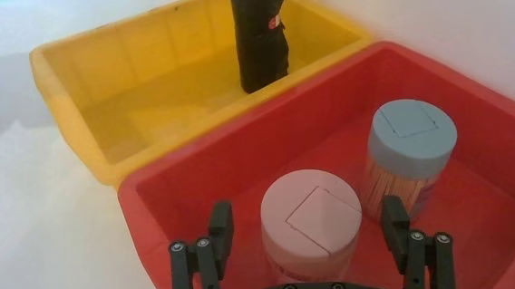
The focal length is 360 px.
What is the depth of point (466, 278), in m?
0.230
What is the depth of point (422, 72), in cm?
28.3
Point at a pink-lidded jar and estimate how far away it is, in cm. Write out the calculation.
Position in the image: (310, 222)
Endpoints: (261, 224), (360, 224)
Size in the image = 360 - 261 = 99 px
Actual size ≈ 4.7 cm
Distance from the camera = focal length · actual size / size in the image = 360 · 4.7 / 99 = 17.1 cm
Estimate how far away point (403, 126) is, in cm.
21.4
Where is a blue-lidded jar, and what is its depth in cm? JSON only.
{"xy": [412, 144], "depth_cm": 20.4}
